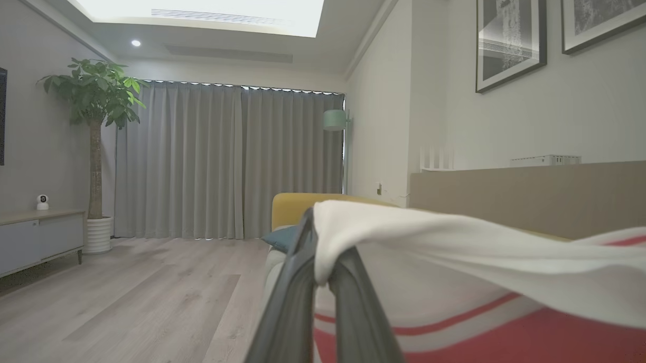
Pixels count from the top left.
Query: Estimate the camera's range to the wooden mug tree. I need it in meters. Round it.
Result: The camera can't see the wooden mug tree from here.
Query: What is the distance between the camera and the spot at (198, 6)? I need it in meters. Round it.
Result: Approximately 2.3 metres
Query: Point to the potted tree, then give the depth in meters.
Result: (96, 96), 2.5 metres
